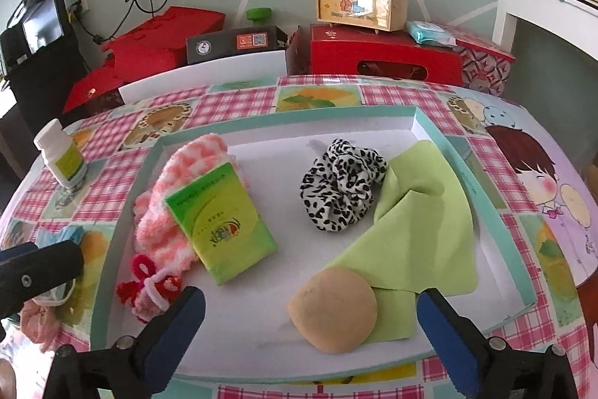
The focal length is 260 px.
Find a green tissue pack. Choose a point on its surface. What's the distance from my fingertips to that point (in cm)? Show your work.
Where the fingertips would meet: pixel (310, 284), depth ≈ 12.9 cm
Green tissue pack: pixel (215, 212), depth ≈ 14.3 cm
Ahead = object depth - fingertip depth = 14.3 - 12.9 = 1.4 cm
Right of the fingertips ≈ -5.6 cm
Down from the fingertips ≈ -3.7 cm
Straight-line distance = √(ahead² + right² + down²) = √(1.4² + (-5.6)² + (-3.7)²) = 6.9 cm
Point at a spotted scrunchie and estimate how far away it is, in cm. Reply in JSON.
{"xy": [335, 191], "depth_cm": 17.9}
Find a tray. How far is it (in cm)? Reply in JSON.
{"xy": [247, 339], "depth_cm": 14.0}
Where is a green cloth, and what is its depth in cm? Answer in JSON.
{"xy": [418, 246], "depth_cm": 16.1}
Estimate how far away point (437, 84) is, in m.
0.367
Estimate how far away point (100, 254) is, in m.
0.184
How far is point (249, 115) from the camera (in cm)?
30.5
